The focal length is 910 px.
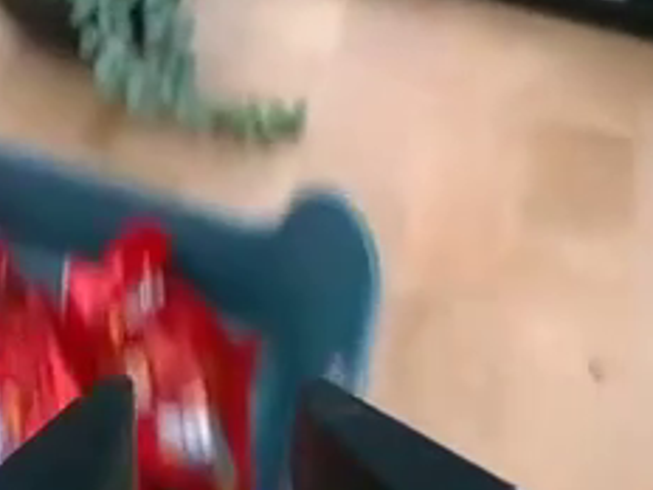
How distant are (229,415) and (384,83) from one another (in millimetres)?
194

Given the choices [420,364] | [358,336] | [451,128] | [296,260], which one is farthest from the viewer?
[451,128]

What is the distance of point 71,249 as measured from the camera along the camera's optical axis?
0.327 metres

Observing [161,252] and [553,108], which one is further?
[553,108]

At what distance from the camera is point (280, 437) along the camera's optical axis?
0.313 m

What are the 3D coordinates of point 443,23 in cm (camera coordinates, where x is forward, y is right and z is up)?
(45.9, 5.3, 10.6)

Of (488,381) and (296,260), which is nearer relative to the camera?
(296,260)

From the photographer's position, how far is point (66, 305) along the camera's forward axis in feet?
0.981

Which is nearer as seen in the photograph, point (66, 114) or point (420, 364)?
point (420, 364)

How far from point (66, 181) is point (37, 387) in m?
0.079

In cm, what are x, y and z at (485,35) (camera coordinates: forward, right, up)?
(45.9, 7.3, 10.0)

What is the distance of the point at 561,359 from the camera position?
1.218ft

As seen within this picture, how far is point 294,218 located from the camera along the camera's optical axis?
0.998 ft

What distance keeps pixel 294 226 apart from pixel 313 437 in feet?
0.684

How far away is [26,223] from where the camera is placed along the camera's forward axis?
325 millimetres

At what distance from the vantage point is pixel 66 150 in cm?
37.5

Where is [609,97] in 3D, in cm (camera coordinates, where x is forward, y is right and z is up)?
(45.2, 12.6, 6.8)

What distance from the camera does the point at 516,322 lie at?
0.376 m

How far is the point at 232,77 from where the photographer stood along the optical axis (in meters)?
0.415

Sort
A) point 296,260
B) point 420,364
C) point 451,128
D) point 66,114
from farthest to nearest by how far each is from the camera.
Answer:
point 451,128 > point 66,114 > point 420,364 > point 296,260

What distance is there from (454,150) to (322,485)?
0.333 meters

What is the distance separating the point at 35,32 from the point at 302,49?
0.124 metres

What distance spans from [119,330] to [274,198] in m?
0.111
